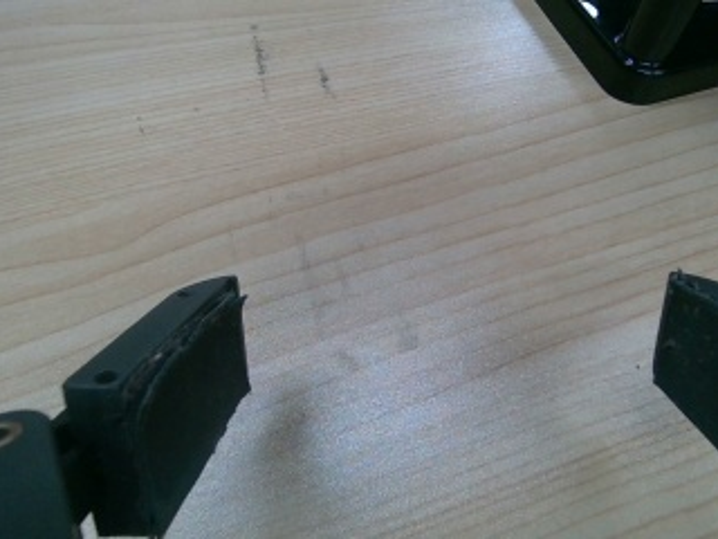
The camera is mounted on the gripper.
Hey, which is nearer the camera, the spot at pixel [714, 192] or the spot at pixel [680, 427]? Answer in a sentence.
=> The spot at pixel [714, 192] and the spot at pixel [680, 427] differ in depth, and the closer of them is the spot at pixel [680, 427].
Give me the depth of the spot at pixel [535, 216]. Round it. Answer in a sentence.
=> From the look of it, the spot at pixel [535, 216] is 0.14m from the camera.
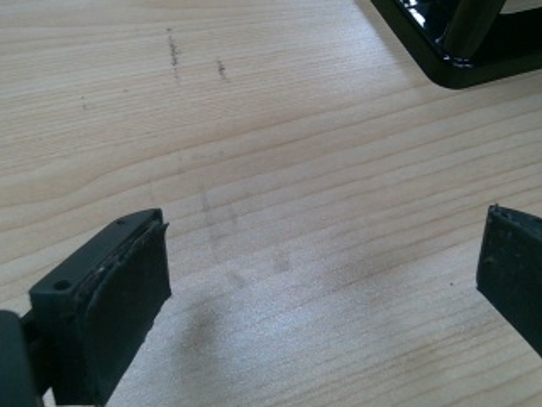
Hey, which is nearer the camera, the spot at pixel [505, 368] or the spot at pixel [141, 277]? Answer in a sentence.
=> The spot at pixel [505, 368] and the spot at pixel [141, 277] differ in depth, and the closer of them is the spot at pixel [141, 277].
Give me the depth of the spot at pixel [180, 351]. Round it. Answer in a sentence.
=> From the look of it, the spot at pixel [180, 351] is 0.12m from the camera.
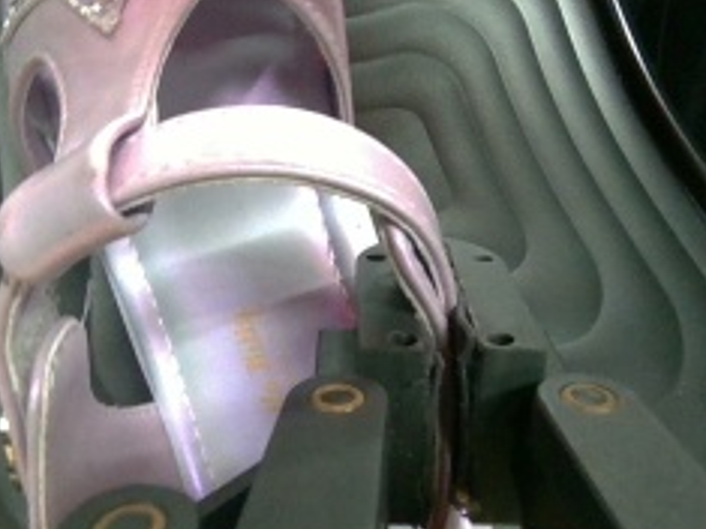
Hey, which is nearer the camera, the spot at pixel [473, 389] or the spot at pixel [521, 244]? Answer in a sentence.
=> The spot at pixel [473, 389] and the spot at pixel [521, 244] differ in depth, and the closer of them is the spot at pixel [473, 389].
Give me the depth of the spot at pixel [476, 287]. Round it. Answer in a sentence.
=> From the look of it, the spot at pixel [476, 287] is 0.09m from the camera.
